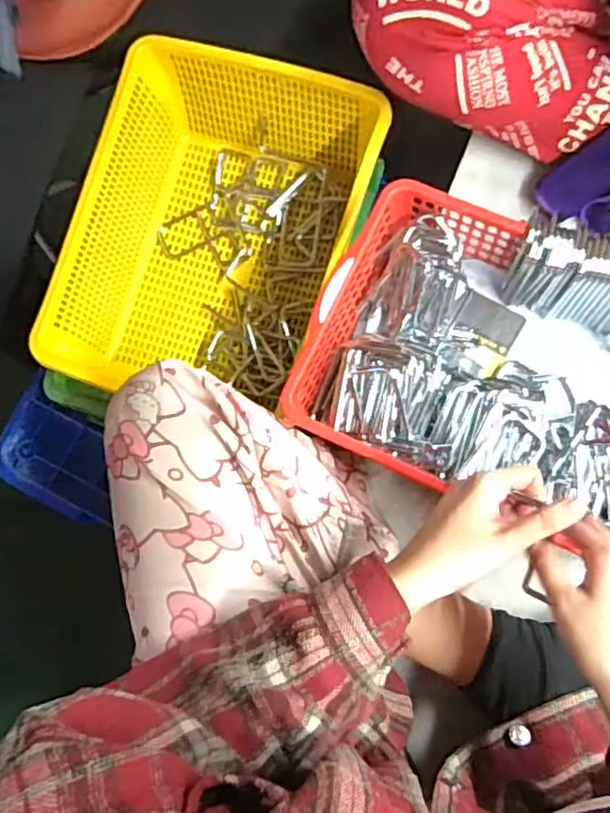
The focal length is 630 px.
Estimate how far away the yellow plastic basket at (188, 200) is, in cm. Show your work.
Edges: (228, 49), (105, 399)
Real size ≈ 43.5 cm
Apparent size = sqrt((228 - 105)^2 + (399 - 49)^2) = 371 px
Depth = focal length * real size / apparent size = 630 * 43.5 / 371 = 73.9 cm
